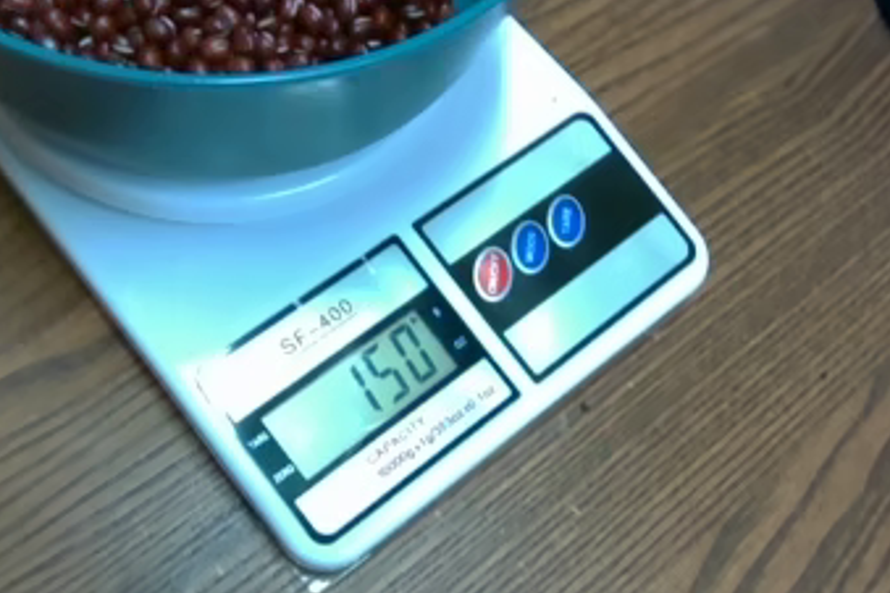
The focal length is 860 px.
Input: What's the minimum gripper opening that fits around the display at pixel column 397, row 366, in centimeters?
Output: I'd say 2.0 centimeters.
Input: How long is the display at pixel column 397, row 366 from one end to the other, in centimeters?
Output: Somewhere around 5.1 centimeters.
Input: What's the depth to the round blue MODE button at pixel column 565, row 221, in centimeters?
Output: Around 24.4 centimeters.
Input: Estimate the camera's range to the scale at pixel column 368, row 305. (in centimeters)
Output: The camera is 22.8 centimeters from the scale at pixel column 368, row 305.
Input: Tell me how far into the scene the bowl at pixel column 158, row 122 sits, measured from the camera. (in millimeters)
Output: It's about 164 millimeters away.
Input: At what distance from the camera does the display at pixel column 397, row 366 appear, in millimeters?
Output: That's 226 millimeters.
